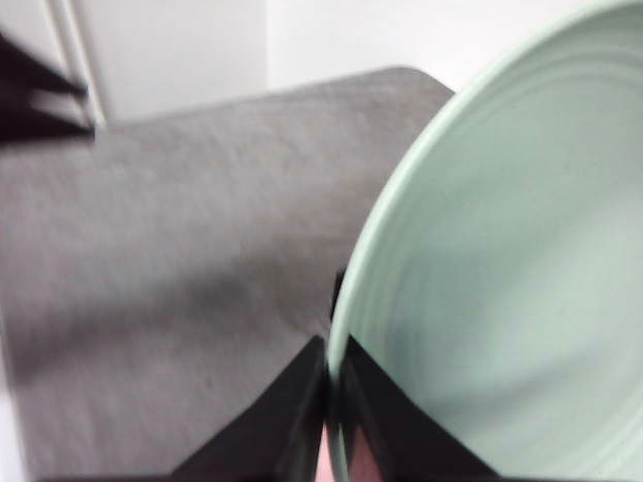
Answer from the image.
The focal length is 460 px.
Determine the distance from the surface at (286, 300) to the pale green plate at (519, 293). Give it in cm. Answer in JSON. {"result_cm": 36.1}
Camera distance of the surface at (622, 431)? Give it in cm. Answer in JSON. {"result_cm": 19.9}
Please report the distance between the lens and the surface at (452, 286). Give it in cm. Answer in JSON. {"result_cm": 15.3}
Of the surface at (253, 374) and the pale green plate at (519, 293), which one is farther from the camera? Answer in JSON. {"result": "surface at (253, 374)"}
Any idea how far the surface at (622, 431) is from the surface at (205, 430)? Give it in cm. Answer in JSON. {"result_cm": 32.2}
